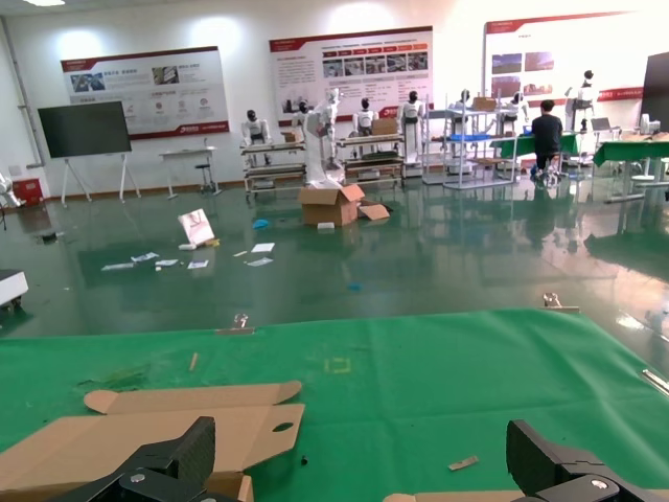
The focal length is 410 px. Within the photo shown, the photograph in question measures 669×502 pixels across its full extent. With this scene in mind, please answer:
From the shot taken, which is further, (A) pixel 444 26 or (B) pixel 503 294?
(A) pixel 444 26

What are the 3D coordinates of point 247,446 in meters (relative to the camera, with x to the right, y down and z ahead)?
(-0.094, 0.201, 0.426)

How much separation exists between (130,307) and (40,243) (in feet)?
8.47

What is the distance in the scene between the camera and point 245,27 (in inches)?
248.83

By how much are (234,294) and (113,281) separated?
1.11 m

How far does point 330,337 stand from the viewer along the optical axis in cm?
71.1

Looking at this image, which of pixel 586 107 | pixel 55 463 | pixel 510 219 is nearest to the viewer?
pixel 55 463

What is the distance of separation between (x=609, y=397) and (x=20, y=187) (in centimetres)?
745.3

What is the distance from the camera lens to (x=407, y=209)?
5.07m

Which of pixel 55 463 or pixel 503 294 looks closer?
pixel 55 463

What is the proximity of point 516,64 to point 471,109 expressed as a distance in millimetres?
1178

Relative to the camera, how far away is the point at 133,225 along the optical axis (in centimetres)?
505.4

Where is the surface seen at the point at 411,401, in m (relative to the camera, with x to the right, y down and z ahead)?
(0.097, 0.193, 0.535)

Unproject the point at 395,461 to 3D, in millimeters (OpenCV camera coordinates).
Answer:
(63, 225, 439)

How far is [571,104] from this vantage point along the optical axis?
20.141 feet

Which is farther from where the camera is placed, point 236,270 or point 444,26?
point 444,26

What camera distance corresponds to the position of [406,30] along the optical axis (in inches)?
254.30

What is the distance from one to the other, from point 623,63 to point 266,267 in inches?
250.59

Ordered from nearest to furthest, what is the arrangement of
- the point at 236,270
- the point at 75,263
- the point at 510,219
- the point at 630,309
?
the point at 630,309 → the point at 236,270 → the point at 75,263 → the point at 510,219

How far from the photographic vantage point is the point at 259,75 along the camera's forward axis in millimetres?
6547

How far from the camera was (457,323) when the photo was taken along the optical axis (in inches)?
28.55

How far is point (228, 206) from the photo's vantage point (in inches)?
225.12

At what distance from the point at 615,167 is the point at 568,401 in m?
7.19
